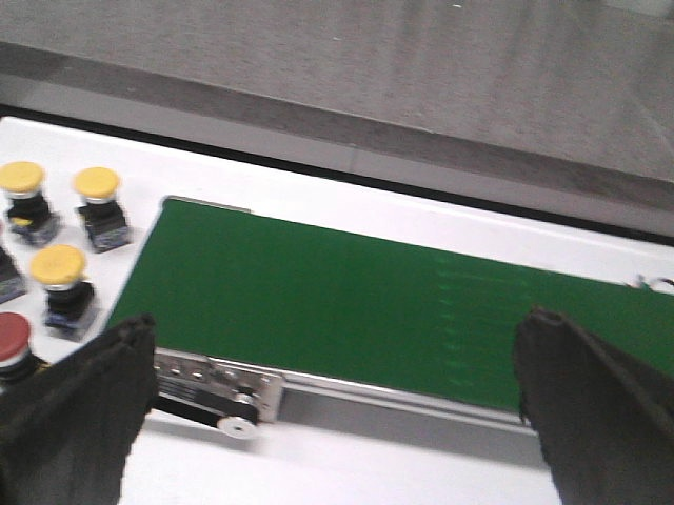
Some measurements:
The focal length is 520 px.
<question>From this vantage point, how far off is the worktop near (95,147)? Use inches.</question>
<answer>Looks like 24in.</answer>
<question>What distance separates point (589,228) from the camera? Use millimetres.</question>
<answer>Estimated at 647mm.</answer>
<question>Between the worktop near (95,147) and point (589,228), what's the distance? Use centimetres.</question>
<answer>About 60cm.</answer>
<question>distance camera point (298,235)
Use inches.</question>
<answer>It's roughly 18in from the lens.</answer>
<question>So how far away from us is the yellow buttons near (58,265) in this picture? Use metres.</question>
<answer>It's about 0.38m away.</answer>
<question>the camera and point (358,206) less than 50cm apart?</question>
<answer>no</answer>
